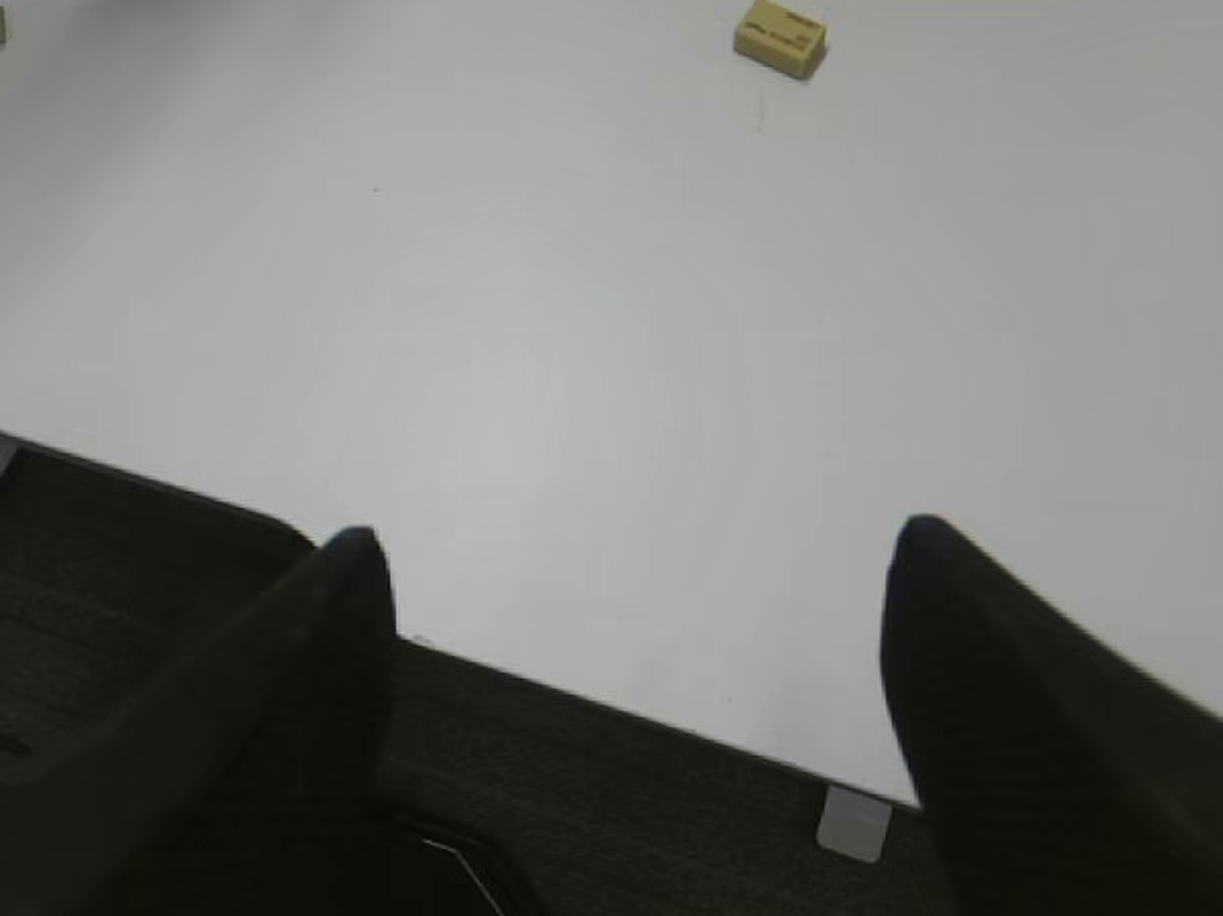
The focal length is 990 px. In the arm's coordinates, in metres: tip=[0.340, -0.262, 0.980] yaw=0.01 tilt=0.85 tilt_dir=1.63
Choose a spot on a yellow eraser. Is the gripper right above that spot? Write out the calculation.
Yellow eraser: at (775, 33)
Going straight down, the gripper lands at: (667, 741)
Gap right in the image ≈ 0.048 m
Gap up in the image ≈ 0.264 m
Image right, in the arm's axes = (cos(yaw), sin(yaw)) = (cos(0.01), sin(0.01)) = (1.000, 0.010)
Image up, in the arm's axes = (-sin(yaw), cos(yaw)) = (-0.010, 1.000)
Move = gap right × image right + gap up × image up = 0.048 × (1.000, 0.010) + 0.264 × (-0.010, 1.000) = (0.045, 0.264) m
New position = tip + move = (0.340, -0.262) + (0.045, 0.264) = (0.385, 0.002) m
Distance to move = √(0.045² + 0.264²) = 0.268 m
Lined up (within 0.02 m)? 0.268 ≥ 0.02, so no
